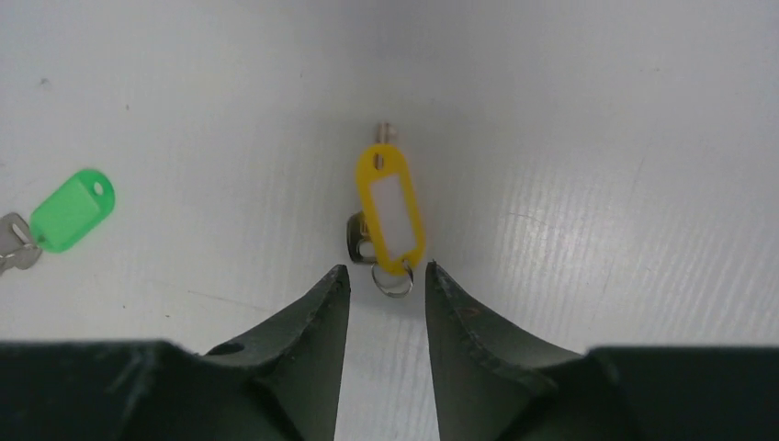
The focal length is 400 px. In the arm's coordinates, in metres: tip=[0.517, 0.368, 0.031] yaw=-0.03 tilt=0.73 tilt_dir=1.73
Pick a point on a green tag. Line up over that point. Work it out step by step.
Green tag: pixel (79, 204)
Spot straight below the gripper: (386, 270)
Offset right in the picture ≈ -0.139 m
Offset up in the picture ≈ 0.022 m
Picture right, in the arm's axes = (cos(yaw), sin(yaw)) = (cos(-0.03), sin(-0.03)) = (1.000, -0.030)
Picture up, in the arm's axes = (-sin(yaw), cos(yaw)) = (0.030, 1.000)
Move = offset right × picture right + offset up × picture up = -0.139 × (1.000, -0.030) + 0.022 × (0.030, 1.000) = (-0.138, 0.026) m
New position = tip + move = (0.517, 0.368) + (-0.138, 0.026) = (0.379, 0.394) m
Length of the move = √((-0.138)² + 0.026²) = 0.140 m
Lined up to begin with (within 0.02 m)? 0.140 ≥ 0.02, so no
